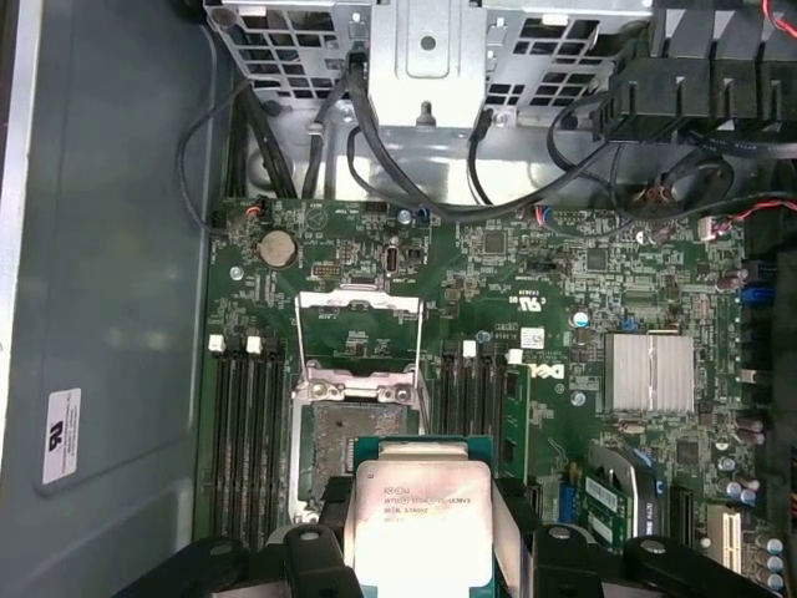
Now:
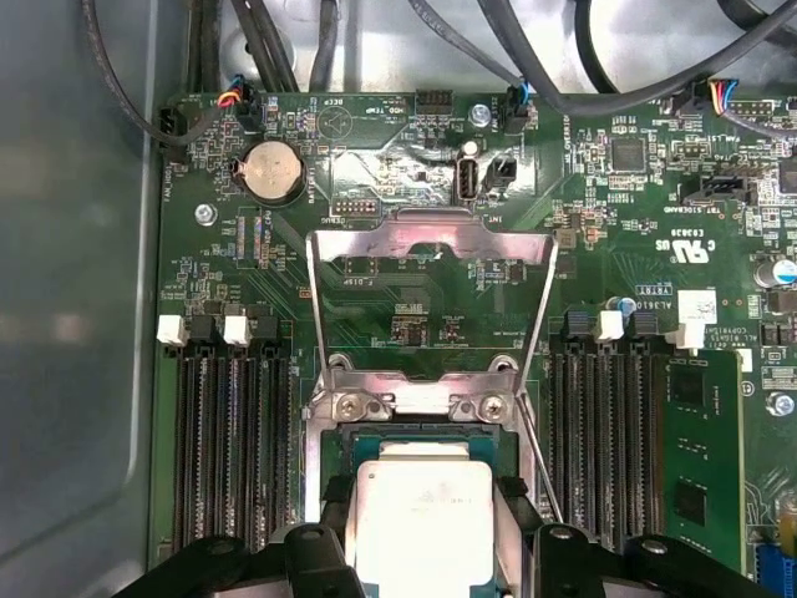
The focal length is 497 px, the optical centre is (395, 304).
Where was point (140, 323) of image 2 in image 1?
[196, 337]
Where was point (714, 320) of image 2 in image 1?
[542, 346]
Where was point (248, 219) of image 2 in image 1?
[262, 277]
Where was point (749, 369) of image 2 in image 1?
[561, 377]
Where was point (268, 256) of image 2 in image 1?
[273, 299]
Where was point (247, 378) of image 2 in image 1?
[259, 372]
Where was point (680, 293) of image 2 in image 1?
[522, 329]
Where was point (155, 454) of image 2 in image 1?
[202, 416]
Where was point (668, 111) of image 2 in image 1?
[521, 216]
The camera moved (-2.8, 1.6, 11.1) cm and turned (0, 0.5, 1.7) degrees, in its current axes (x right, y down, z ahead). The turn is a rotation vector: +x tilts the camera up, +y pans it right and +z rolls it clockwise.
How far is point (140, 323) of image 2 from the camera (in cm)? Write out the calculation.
Same point in image 1: (196, 337)
Lens distortion: small
Corrected for the turn = (196, 337) rotated by (0, -0.5, -1.7) degrees = (192, 343)
Disparity in x = 192 - 140 = 52 px
Pixels from centre = 192 - 395 = -203 px
Depth = (focal length * move right - pixels from centre * move ahead) / disparity = (497 * (-2.8) - (-203) * 11.1) / 52 = (-1391.6 - (-2253.3)) / 52 = 861.7 / 52 = 16.6 cm
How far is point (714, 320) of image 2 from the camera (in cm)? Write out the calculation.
Same point in image 1: (542, 346)
Lens distortion: small
Corrected for the turn = (542, 346) rotated by (0, -0.5, -1.7) degrees = (538, 342)
Disparity in x = 538 - 714 = -176 px
Pixels from centre = 538 - 395 = 143 px
Depth = (focal length * move right - pixels from centre * move ahead) / disparity = (497 * (-2.8) - 143 * 11.1) / (-176) = (-1391.6 - 1587.3) / (-176) = -2978.9 / (-176) = 16.9 cm
